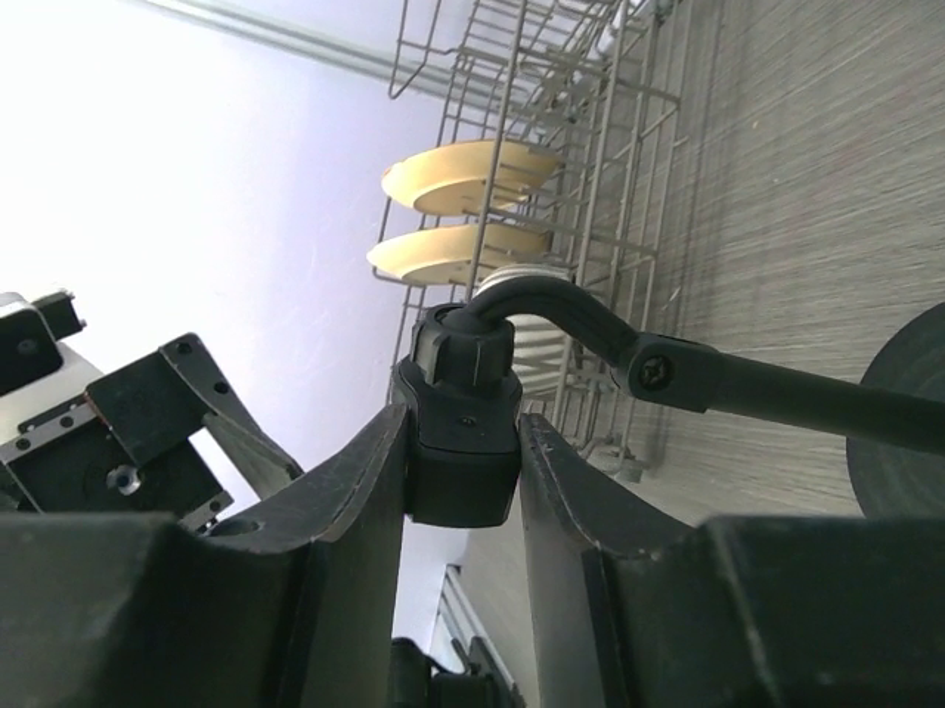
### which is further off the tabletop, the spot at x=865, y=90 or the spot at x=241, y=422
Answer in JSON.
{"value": "spot at x=241, y=422"}

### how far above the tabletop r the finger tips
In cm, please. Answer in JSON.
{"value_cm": 19.7}

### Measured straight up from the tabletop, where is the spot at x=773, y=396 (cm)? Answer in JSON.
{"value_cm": 10.3}

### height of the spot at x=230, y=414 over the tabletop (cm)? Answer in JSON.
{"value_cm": 27.6}

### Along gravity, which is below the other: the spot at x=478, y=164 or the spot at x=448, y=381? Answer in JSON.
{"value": "spot at x=478, y=164"}

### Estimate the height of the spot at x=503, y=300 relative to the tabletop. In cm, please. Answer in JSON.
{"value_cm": 19.1}

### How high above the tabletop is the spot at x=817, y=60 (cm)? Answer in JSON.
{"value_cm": 0.0}

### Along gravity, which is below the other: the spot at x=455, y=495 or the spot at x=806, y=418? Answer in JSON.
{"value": "spot at x=806, y=418"}

